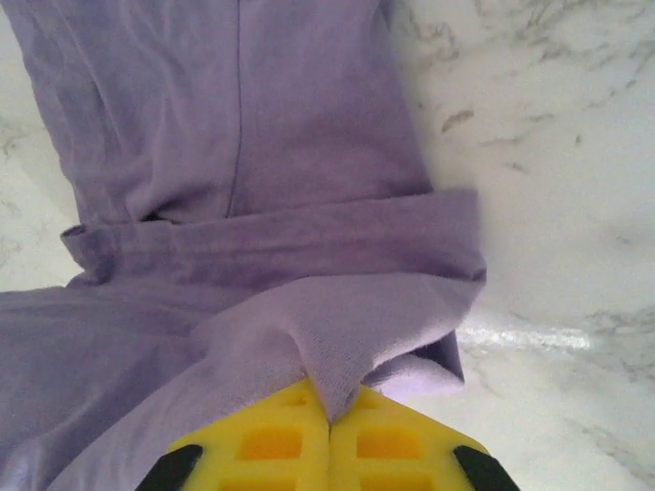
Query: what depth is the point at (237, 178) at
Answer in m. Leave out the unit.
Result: 0.220
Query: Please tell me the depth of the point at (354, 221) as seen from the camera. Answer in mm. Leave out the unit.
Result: 196
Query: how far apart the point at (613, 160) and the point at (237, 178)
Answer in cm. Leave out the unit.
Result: 17.3
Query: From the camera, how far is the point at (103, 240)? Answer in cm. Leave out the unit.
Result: 27.3
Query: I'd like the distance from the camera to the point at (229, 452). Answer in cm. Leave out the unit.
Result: 6.2
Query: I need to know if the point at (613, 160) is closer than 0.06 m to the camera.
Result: No
